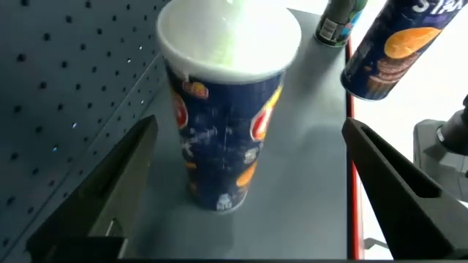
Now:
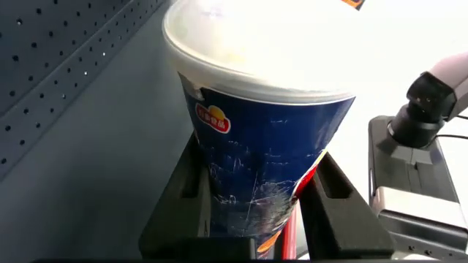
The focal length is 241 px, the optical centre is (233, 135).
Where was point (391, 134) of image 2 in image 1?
[441, 140]
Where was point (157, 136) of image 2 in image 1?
hidden
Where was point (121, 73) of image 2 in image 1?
hidden
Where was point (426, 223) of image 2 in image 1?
out of view
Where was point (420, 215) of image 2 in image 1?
out of view
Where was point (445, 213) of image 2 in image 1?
out of view
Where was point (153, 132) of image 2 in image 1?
hidden
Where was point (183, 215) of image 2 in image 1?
on the gripper
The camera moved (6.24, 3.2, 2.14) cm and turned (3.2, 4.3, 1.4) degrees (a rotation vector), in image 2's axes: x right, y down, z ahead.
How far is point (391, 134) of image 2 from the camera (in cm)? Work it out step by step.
Match in image 1: (441, 140)
Lens distortion: small
Corrected for the turn = (441, 140) rotated by (-3.2, -4.3, -1.4) degrees = (412, 148)
Shift in x = 412 − 391 = 21 px
Pixels from centre = 412 − 233 = 179 px
Depth = (focal length × move right − pixels from centre × move ahead) ÷ shift = (241 × 6.24 − 179 × 2.14) ÷ 21 = (1503.84 − 383.06) ÷ 21 = 1120.78 ÷ 21 = 53.4 cm
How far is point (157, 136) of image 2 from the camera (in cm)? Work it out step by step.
Match in image 1: hidden, so can't triangulate
Estimated depth ≈ 29.0 cm
